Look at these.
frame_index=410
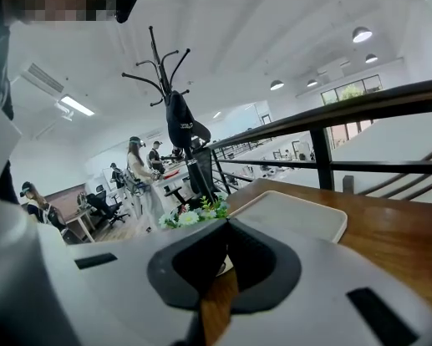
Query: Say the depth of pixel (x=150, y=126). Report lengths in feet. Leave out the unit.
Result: 12.7
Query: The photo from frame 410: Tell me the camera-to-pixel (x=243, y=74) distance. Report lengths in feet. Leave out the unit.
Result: 12.2
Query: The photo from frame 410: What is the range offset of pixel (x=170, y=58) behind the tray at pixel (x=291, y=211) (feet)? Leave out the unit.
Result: 6.8
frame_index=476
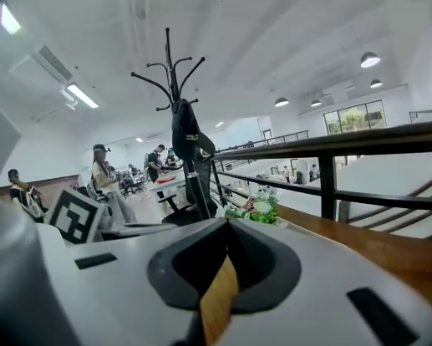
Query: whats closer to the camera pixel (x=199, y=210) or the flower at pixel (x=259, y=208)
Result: flower at pixel (x=259, y=208)
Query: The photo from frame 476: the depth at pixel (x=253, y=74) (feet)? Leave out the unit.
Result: 11.0
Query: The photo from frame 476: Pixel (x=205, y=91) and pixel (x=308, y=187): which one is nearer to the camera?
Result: pixel (x=308, y=187)
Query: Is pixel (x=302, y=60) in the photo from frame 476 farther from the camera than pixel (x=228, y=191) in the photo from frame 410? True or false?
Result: true
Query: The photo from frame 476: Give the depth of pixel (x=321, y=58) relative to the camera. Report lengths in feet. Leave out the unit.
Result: 7.2
